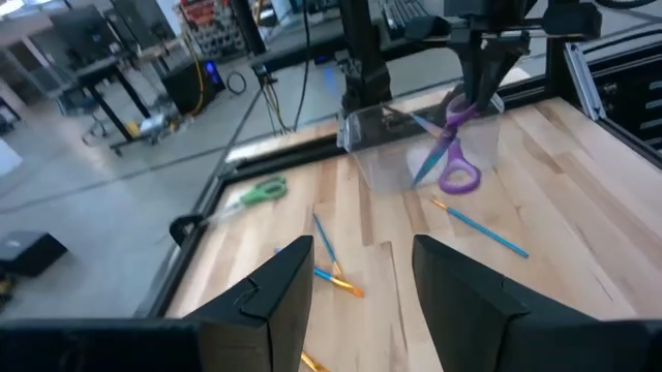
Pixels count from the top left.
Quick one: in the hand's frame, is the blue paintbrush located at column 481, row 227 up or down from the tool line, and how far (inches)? down 5.8
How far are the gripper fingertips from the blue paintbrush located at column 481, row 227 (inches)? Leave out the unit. 15.5
